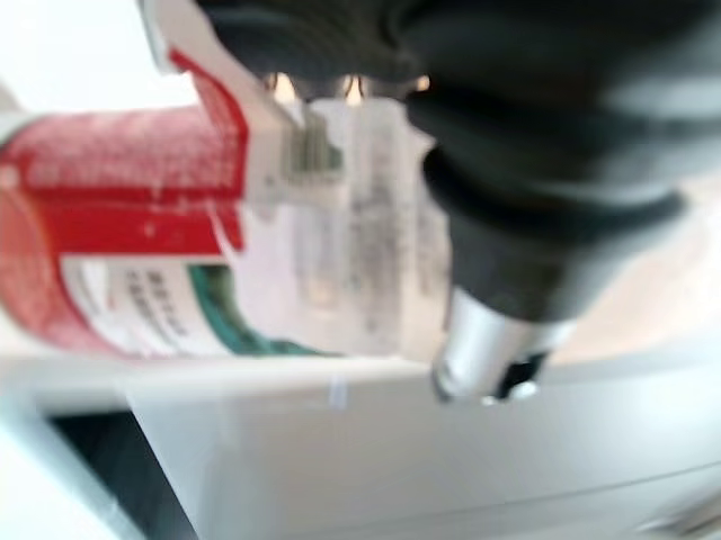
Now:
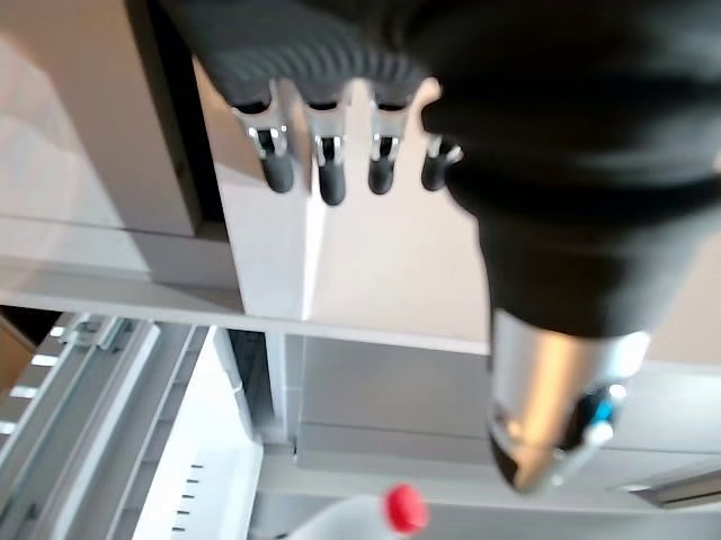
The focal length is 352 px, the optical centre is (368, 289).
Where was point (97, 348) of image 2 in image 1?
out of view
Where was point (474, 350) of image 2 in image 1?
[407, 365]
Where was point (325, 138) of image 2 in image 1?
moved
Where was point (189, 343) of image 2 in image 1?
out of view
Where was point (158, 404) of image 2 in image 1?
out of view
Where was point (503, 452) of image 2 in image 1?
on the gripper
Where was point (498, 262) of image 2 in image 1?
on the gripper
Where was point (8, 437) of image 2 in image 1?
out of view
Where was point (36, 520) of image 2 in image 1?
out of view
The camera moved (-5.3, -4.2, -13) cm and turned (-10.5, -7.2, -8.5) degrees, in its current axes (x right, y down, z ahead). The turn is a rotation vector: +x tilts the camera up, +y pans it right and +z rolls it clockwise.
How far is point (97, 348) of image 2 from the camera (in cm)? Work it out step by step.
In image 1: out of view, so can't triangulate
Depth by eye ≈ 38.5 cm
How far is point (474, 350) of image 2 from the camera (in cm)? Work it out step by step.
In image 1: (407, 365)
Lens distortion: small
Without the rotation = (407, 365) rotated by (10.5, 7.2, 8.5) degrees = (444, 308)
Parallax in y = 308 - 350 = -42 px
Pixels from centre = 308 - 289 = 19 px
Depth = (focal length * move down - pixels from centre * move ahead) / parallax = (352 * (-4.2) - 19 * (-13)) / (-42) = (-1478.4 - (-247)) / (-42) = -1231.4 / (-42) = 29.3 cm
